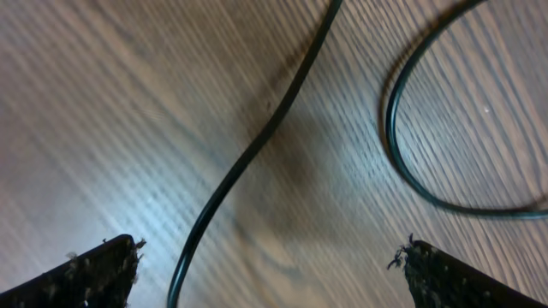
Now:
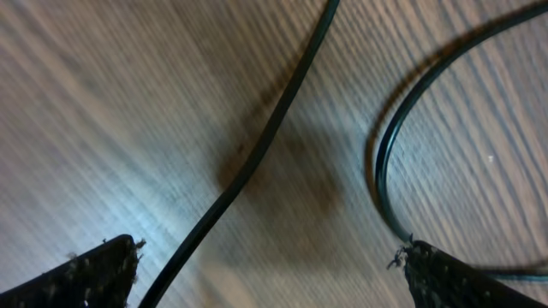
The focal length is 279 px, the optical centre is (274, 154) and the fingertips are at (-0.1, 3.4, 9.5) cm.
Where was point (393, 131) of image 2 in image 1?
[397, 91]
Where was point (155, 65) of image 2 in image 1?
[195, 35]
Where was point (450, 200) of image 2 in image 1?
[451, 149]
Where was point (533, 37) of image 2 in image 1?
[520, 1]
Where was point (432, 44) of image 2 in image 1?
[433, 10]
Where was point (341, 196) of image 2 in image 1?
[356, 147]
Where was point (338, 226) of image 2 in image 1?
[353, 173]
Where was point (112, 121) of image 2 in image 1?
[158, 85]
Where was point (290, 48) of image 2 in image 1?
[311, 18]
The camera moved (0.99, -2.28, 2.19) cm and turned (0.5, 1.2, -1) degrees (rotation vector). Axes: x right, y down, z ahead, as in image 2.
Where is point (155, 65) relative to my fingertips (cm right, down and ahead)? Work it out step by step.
Match in image 1: (195, 35)
Lens distortion: small
With the camera's turn undone = (195, 35) rotated by (-0.5, -1.2, 1) degrees = (191, 36)
Shift in x = 191 - 155 = 36 px
Pixels from centre = 191 - 274 = -83 px
Depth = (focal length × move right - pixels from centre × move ahead) / shift = (279 × 0.99 - (-83) × 2.19) / 36 = (276.21 - (-181.77)) / 36 = 457.98 / 36 = 12.7 cm
Right of the camera = (x - centre x) × depth / focal length = (155 - 274) × 12.7 / 279 = -5.4 cm
Down from the camera = (y - centre y) × depth / focal length = (65 - 154) × 12.7 / 279 = -4.1 cm
Offset = (right, down, depth) - fingertips = (-5.4, -4.1, 12.7) - (-0.1, 3.4, 9.5) = (-5.3, -7.5, 3.2) cm
Would closing now pinch that exact spot? no
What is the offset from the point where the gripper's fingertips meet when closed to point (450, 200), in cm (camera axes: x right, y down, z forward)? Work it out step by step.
Match in image 1: (451, 149)
Lens distortion: small
With the camera's turn undone = (451, 149) rotated by (-0.5, -1.2, 1) degrees = (443, 154)
Shift in y = 154 - 200 = -46 px
Pixels from centre = 154 - 154 = 0 px
Depth = (focal length × move down - pixels from centre × move ahead) / shift = (279 × (-2.28) - 0 × 2.19) / (-46) = (-636.12 - 0) / (-46) = -636.12 / (-46) = 13.8 cm
Right of the camera = (x - centre x) × depth / focal length = (450 - 274) × 13.8 / 279 = 8.7 cm
Down from the camera = (y - centre y) × depth / focal length = (200 - 154) × 13.8 / 279 = 2.3 cm
Offset = (right, down, depth) - fingertips = (8.7, 2.3, 13.8) - (-0.1, 3.4, 9.5) = (8.8, -1.1, 4.3) cm
Would closing now pinch that exact spot? no
